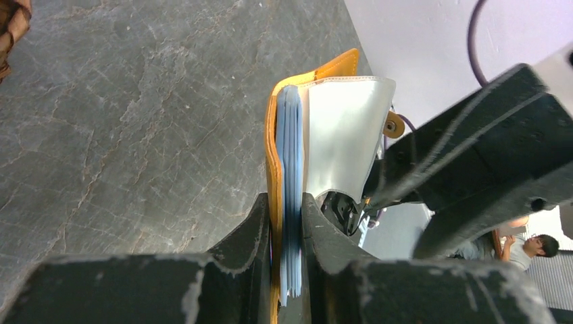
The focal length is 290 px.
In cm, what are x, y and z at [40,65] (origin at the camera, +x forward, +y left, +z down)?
(18.4, 16.0, -6.2)

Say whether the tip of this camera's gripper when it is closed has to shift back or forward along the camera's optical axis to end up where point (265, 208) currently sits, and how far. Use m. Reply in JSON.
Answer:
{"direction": "back", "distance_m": 0.031}

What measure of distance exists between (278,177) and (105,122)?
0.165 metres

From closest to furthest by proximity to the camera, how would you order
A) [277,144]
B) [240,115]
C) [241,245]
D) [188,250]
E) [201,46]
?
[241,245] < [277,144] < [188,250] < [201,46] < [240,115]

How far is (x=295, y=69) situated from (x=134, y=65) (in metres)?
0.232

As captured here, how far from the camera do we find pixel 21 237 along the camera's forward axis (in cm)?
16.8

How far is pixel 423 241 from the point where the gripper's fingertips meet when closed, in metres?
0.089

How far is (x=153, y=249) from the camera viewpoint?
22.7 cm

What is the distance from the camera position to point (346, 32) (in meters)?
0.571

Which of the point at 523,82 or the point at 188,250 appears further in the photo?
the point at 188,250

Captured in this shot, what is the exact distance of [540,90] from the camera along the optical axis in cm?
16.8

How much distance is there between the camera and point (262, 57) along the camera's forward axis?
359mm

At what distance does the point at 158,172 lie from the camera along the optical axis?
237mm

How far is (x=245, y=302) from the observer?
61 millimetres

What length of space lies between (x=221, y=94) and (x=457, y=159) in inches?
8.73

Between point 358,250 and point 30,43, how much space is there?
0.231m

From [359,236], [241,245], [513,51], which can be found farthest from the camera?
[513,51]

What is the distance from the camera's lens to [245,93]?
329 mm

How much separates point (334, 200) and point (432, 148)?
0.883ft

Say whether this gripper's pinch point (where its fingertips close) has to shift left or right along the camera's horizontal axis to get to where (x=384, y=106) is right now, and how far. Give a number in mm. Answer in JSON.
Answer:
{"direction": "right", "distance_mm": 56}

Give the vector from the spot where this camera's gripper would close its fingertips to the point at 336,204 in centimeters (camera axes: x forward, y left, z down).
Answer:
(29.7, -7.0, 4.5)

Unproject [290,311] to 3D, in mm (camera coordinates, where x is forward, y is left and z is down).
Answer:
(343, 0, 175)

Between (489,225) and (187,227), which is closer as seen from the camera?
(489,225)

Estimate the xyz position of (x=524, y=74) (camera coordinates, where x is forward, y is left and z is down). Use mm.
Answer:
(170, -137, -52)

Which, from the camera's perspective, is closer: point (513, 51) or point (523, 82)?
point (523, 82)

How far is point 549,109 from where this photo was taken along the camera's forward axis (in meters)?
0.171

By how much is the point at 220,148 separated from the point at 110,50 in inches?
4.76
